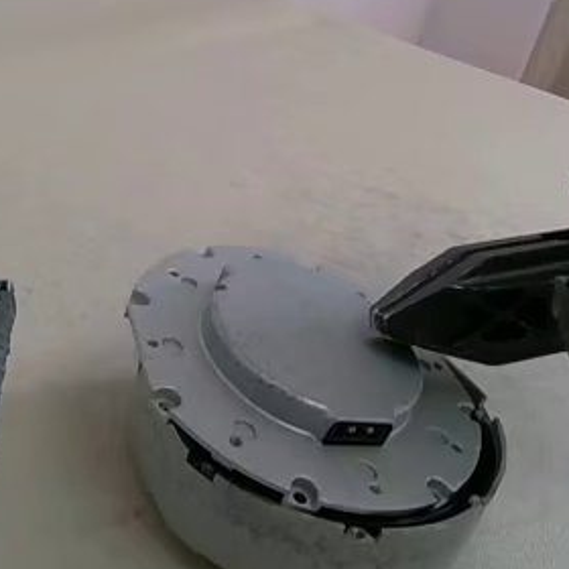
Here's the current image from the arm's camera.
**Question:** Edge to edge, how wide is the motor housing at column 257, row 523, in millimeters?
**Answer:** 91 millimeters.

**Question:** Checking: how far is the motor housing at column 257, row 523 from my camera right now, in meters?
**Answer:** 0.151 meters.

